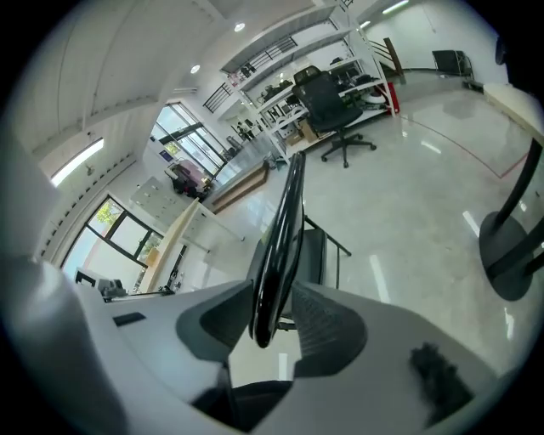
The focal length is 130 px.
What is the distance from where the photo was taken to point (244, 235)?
5.515 feet

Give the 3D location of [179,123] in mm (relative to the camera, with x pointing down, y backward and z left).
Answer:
(-4209, -4080, 4176)

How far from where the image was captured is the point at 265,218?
63.41 inches

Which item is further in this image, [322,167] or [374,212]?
[322,167]

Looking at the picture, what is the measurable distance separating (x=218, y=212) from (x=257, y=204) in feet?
4.832

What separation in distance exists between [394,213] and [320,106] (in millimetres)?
1423

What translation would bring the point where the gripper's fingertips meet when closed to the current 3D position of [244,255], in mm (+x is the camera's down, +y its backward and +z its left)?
(367, -1339, 350)

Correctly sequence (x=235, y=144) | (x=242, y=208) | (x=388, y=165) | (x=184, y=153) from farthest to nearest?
1. (x=235, y=144)
2. (x=184, y=153)
3. (x=242, y=208)
4. (x=388, y=165)

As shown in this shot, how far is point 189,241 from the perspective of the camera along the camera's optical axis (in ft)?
5.753

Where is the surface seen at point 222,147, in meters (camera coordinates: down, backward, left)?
(-3.812, -5.994, 2.787)

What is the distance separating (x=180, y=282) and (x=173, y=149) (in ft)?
14.720

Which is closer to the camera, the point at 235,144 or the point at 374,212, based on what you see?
the point at 374,212

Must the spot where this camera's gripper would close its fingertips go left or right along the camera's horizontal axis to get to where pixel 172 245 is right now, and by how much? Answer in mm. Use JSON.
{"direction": "left", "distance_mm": 845}

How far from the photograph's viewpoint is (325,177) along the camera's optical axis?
1.360 meters

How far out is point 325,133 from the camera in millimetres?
1594

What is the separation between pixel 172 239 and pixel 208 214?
460 millimetres

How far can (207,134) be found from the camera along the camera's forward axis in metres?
5.341

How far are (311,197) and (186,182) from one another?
147.59 inches

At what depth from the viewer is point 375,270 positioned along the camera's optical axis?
2.022 ft

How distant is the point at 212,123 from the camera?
5.616 meters

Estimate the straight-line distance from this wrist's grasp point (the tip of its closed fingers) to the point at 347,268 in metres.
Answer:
0.823

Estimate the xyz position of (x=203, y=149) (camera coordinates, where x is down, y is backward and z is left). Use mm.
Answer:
(-3159, -4910, 3204)

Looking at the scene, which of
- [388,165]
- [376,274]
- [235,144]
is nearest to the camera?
[376,274]

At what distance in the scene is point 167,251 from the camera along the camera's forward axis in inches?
32.96

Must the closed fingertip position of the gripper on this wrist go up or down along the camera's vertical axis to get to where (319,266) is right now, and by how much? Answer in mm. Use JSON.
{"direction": "down", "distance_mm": 126}

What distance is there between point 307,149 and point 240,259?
2.061m

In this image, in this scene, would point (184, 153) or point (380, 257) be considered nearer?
point (380, 257)
